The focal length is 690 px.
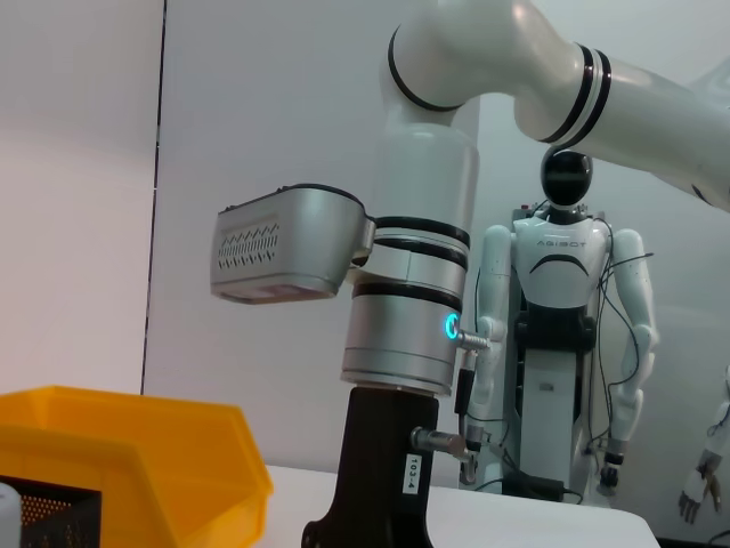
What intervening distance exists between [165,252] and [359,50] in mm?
341

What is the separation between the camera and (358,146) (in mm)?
825

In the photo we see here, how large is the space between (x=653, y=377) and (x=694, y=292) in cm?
32.0

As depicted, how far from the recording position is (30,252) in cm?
67.6

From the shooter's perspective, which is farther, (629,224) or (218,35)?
(629,224)

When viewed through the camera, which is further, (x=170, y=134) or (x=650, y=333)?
(x=650, y=333)

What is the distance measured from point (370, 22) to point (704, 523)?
7.427ft

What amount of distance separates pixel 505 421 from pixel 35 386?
6.420 ft

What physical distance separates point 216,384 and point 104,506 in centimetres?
41.7

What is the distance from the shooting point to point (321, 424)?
0.833 meters

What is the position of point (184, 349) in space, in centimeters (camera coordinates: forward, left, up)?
(86.4, 21.5, -9.1)

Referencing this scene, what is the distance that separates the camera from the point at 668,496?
2417mm

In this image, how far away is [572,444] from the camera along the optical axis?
93.58 inches

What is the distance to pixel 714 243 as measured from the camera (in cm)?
238.6

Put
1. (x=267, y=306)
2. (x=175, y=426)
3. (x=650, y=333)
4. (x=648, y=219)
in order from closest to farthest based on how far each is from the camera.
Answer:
(x=175, y=426), (x=267, y=306), (x=650, y=333), (x=648, y=219)

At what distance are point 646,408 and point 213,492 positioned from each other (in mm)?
2191

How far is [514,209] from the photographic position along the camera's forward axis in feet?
8.181

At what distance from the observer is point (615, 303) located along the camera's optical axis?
2.298m

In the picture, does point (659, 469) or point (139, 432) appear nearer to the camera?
point (139, 432)

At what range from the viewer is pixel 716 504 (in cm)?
216.2

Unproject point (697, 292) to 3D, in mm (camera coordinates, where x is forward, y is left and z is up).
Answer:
(2392, -1160, -55)

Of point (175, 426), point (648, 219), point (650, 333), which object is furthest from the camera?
point (648, 219)

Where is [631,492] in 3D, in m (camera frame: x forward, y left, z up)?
(2.437, -0.952, -0.750)
